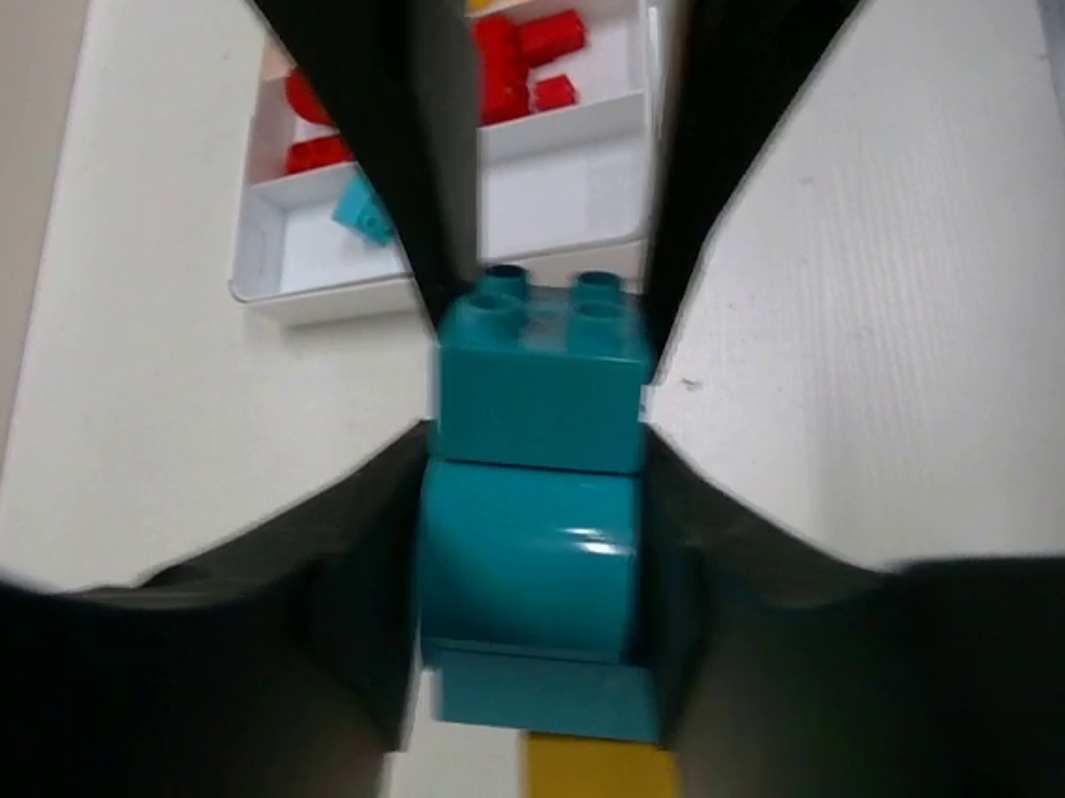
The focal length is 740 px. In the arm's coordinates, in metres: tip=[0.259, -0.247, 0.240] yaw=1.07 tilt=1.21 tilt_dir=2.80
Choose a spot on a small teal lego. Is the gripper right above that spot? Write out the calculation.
Small teal lego: at (543, 367)
Going straight down, the gripper lands at: (526, 437)
Gap right in the picture ≈ 0.021 m
Gap up in the picture ≈ 0.003 m
Picture right, in the arm's axes = (cos(yaw), sin(yaw)) = (cos(1.07), sin(1.07)) = (0.480, 0.877)
Picture up, in the arm's axes = (-sin(yaw), cos(yaw)) = (-0.877, 0.480)
Move = gap right × picture right + gap up × picture up = 0.021 × (0.480, 0.877) + 0.003 × (-0.877, 0.480) = (0.007, 0.020) m
New position = tip + move = (0.259, -0.247) + (0.007, 0.020) = (0.266, -0.227) m
Distance to move = √(0.007² + 0.020²) = 0.021 m
Lined up (within 0.02 m)? 0.021 ≥ 0.02, so no
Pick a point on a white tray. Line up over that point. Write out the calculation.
White tray: at (564, 173)
Going straight down, the gripper lands at: (526, 437)
Gap right in the picture ≈ -0.076 m (measured parallel to the ground, though from here the point appears right of the landing spot)
Gap up in the picture ≈ 0.195 m
Picture right, in the arm's axes = (cos(yaw), sin(yaw)) = (cos(1.07), sin(1.07)) = (0.480, 0.877)
Picture up, in the arm's axes = (-sin(yaw), cos(yaw)) = (-0.877, 0.480)
Move = gap right × picture right + gap up × picture up = -0.076 × (0.480, 0.877) + 0.195 × (-0.877, 0.480) = (-0.207, 0.027) m
New position = tip + move = (0.259, -0.247) + (-0.207, 0.027) = (0.052, -0.220) m
Distance to move = √((-0.207)² + 0.027²) = 0.209 m
Already lined up (within 0.02 m)? 0.209 ≥ 0.02, so no
